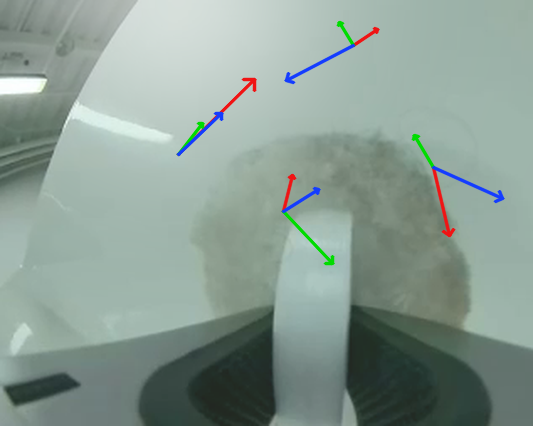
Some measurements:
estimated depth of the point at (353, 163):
11.9 cm.
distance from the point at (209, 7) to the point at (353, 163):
14.4 cm.
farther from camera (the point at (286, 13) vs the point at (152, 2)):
The point at (152, 2).
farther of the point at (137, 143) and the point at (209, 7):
The point at (137, 143).
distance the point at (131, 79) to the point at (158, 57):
3.2 cm.
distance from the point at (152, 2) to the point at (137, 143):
11.0 cm.
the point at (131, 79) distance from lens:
18.0 cm.
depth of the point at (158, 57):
16.5 cm.
